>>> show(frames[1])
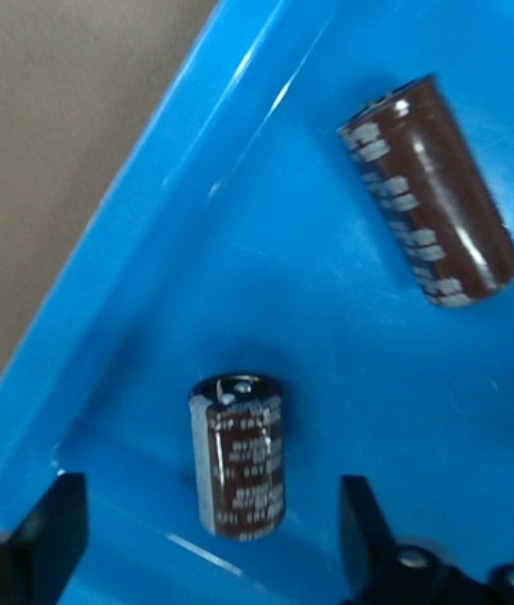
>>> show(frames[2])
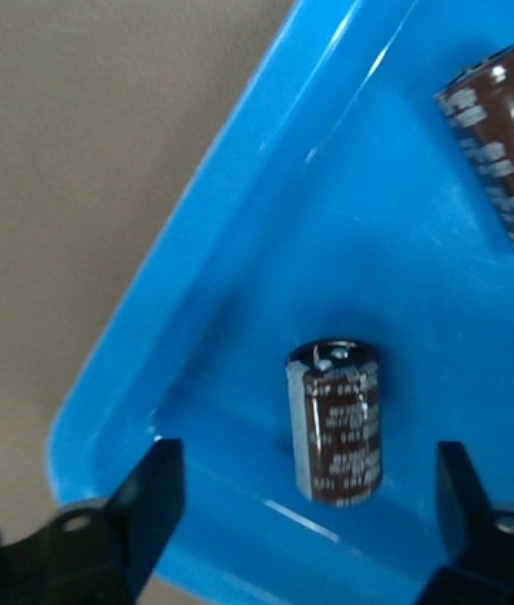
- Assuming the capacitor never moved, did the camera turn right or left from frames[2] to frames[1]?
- Right
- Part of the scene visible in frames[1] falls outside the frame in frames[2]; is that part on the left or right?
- Right
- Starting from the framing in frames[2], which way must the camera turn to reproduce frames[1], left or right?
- Right
